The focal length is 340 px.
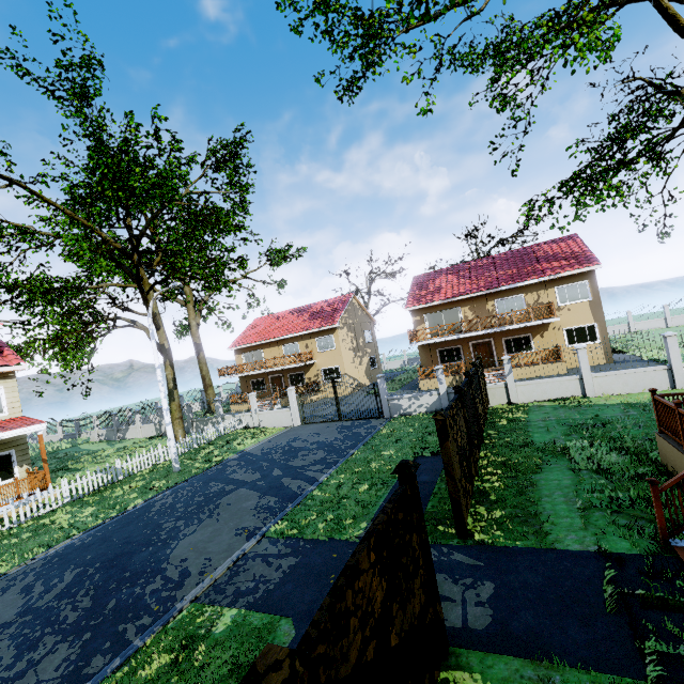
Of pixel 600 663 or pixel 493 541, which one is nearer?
pixel 600 663

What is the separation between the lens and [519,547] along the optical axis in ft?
20.7

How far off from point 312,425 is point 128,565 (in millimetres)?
13162

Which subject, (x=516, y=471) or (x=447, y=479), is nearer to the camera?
(x=447, y=479)

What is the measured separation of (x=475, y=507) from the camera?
810cm

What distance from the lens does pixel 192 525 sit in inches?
411

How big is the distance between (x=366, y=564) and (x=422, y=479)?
780 centimetres

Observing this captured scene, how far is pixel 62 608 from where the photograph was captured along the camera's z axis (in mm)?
7512

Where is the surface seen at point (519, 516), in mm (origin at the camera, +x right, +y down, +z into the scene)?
(3801, 3732, 7305)

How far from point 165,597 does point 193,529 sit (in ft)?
9.84

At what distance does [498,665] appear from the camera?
14.0ft

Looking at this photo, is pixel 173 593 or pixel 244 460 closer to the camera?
pixel 173 593

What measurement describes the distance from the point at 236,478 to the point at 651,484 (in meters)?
13.1

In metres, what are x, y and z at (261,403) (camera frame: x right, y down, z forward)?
(-7.93, 6.04, 33.59)

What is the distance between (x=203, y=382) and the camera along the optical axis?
122 feet

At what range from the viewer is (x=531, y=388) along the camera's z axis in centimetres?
1664

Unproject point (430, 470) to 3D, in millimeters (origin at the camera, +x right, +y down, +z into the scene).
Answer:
(2810, 4104, 10898)

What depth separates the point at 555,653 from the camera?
14.0 ft

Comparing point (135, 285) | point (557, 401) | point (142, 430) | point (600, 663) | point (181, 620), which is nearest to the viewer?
point (600, 663)

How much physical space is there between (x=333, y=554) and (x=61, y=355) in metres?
19.7

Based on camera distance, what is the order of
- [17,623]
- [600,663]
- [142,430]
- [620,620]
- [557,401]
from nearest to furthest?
1. [600,663]
2. [620,620]
3. [17,623]
4. [557,401]
5. [142,430]

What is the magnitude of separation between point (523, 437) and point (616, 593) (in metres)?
7.42

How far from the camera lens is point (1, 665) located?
6180mm
